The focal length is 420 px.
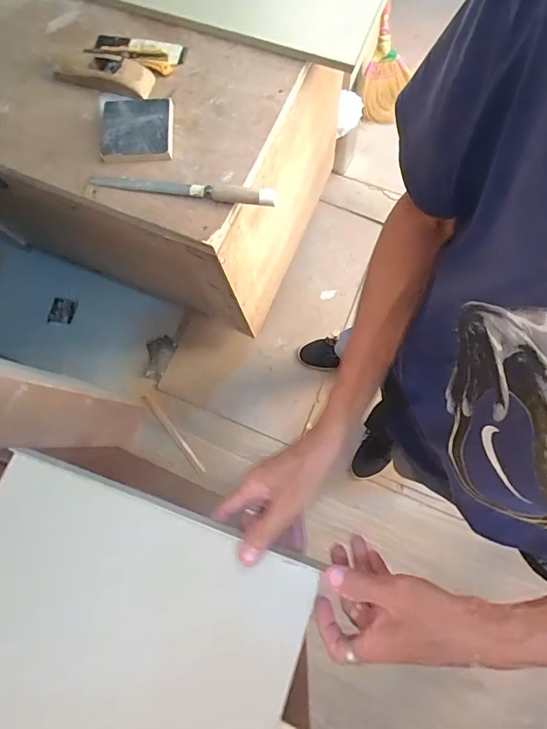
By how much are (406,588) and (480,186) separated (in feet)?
1.014

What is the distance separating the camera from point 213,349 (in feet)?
4.743

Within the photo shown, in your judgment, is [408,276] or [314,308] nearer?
[408,276]

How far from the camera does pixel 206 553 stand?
1.338 feet

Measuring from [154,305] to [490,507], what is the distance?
56.95 inches

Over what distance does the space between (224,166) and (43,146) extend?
1.004 feet

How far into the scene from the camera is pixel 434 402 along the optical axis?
388mm

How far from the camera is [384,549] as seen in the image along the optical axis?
135.0 cm

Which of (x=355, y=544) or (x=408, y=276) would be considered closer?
(x=408, y=276)

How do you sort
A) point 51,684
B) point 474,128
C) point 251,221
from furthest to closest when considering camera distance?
1. point 251,221
2. point 51,684
3. point 474,128

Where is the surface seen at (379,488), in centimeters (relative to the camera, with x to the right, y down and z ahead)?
(33.6, 37.8, 136.2)

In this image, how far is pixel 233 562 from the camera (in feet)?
1.312

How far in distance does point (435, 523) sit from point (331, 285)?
0.839 metres

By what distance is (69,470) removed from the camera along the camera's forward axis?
0.425 metres

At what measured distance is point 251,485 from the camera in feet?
1.332

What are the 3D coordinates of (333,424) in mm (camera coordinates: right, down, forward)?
(56, 52, 391)

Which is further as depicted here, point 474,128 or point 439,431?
point 439,431

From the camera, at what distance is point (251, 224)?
83.4 centimetres

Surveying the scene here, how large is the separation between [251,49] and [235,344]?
0.895 metres

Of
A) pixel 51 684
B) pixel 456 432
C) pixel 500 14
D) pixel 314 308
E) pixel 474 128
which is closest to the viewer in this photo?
pixel 500 14

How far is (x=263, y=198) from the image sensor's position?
2.158 ft

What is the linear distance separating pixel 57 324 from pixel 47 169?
0.885 meters

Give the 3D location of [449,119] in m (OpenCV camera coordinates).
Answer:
(0.126, -0.176, 0.276)
